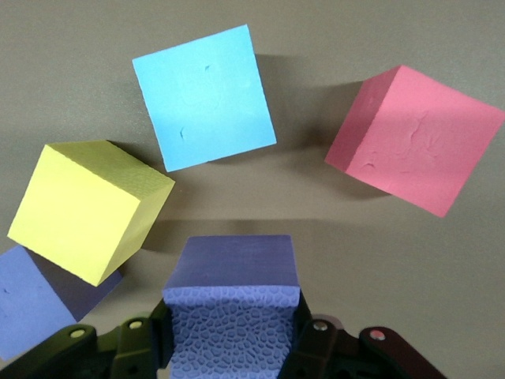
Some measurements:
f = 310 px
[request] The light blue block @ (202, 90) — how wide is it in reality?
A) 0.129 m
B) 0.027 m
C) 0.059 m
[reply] C
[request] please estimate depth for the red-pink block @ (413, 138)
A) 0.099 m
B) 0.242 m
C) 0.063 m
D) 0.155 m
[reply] D
